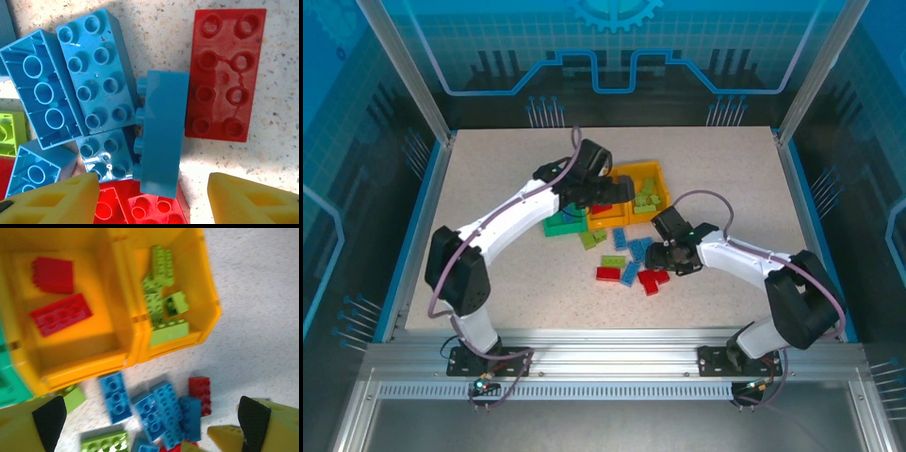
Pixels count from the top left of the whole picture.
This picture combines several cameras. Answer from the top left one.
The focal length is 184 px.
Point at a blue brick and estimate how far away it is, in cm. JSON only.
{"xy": [161, 140], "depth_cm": 8.8}
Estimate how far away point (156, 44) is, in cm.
11.0
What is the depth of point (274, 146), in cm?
10.9
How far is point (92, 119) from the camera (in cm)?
10.6
